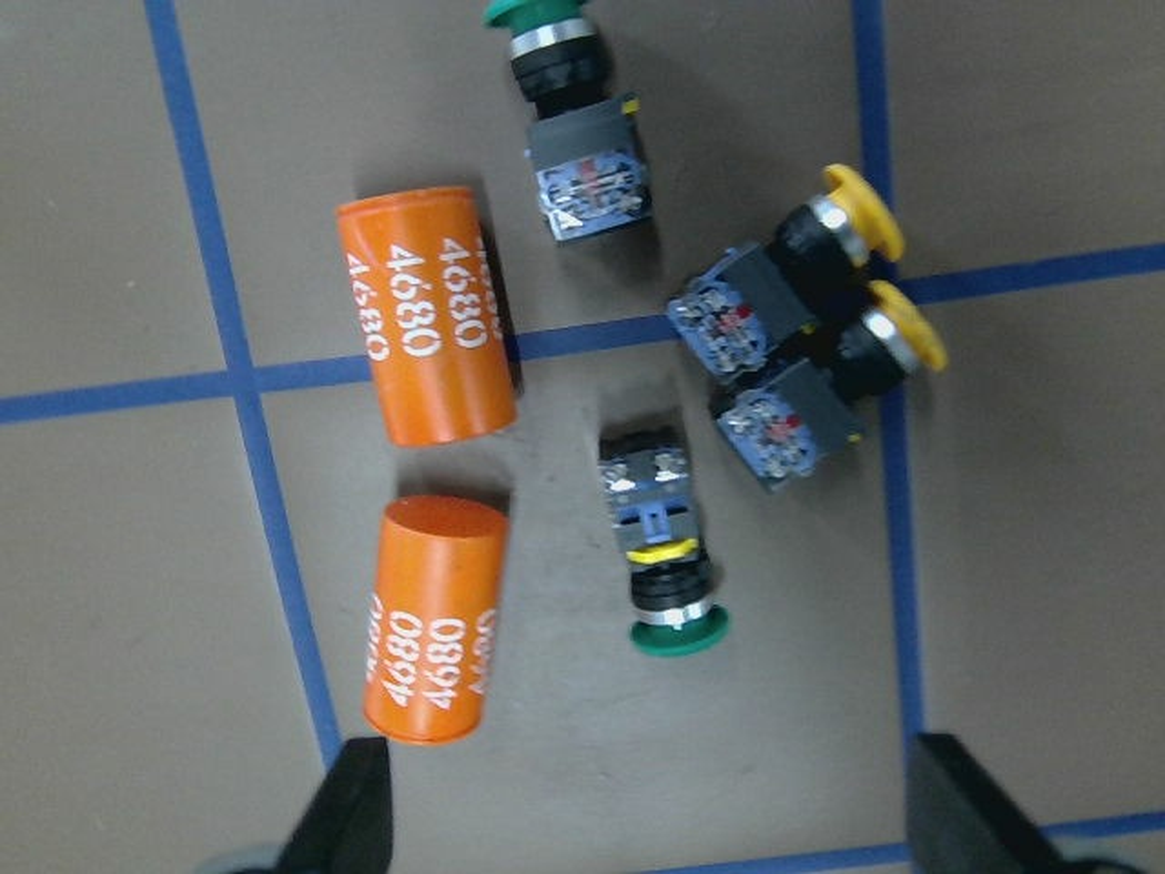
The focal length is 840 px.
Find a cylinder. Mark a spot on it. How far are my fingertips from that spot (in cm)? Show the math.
Where the fingertips would meet: at (652, 742), depth ≈ 16.0 cm
Cylinder: at (414, 250), depth ≈ 26.0 cm
Ahead = object depth − fingertip depth = 26.0 − 16.0 = 10.0 cm
Right of the fingertips ≈ -6.6 cm
Down from the fingertips ≈ -11.6 cm
Distance = √(ahead² + right² + down²) = √(10.0² + (-6.6)² + (-11.6)²) = 16.7 cm
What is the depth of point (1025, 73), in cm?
28.7
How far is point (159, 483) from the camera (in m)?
0.324
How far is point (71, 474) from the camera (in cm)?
32.4
